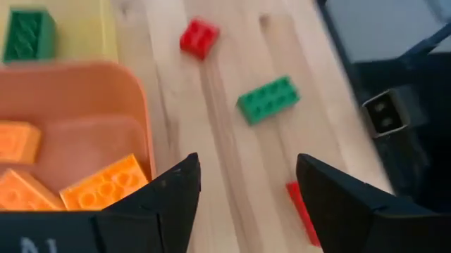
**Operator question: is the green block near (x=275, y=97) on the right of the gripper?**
yes

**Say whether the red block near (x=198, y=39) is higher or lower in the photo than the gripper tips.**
higher

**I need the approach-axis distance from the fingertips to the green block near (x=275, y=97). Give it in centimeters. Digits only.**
14.4

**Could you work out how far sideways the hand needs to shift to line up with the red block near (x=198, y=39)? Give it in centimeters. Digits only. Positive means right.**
-4.3

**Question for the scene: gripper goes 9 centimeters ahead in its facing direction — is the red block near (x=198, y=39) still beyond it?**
yes

